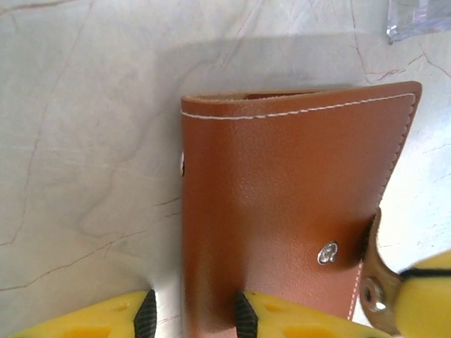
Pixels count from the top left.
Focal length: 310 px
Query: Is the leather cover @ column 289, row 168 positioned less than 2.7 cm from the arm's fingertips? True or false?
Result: false
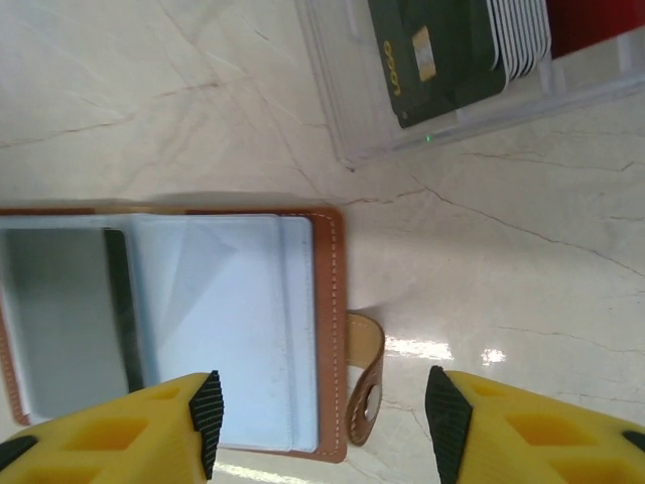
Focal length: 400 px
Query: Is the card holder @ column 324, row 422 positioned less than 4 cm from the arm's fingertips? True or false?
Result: false
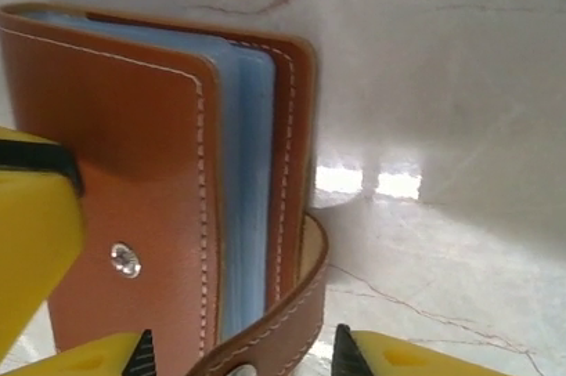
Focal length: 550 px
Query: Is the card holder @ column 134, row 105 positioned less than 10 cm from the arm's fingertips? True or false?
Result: true
